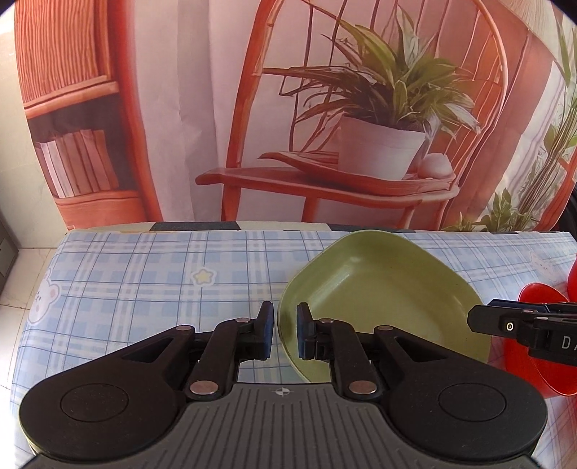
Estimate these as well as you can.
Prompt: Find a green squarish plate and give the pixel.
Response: (x=382, y=288)

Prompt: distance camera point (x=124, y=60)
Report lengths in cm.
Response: 20.8cm

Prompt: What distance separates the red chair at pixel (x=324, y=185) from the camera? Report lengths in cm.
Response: 38.5cm

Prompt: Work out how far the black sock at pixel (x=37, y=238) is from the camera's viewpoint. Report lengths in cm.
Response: I don't see a black sock.

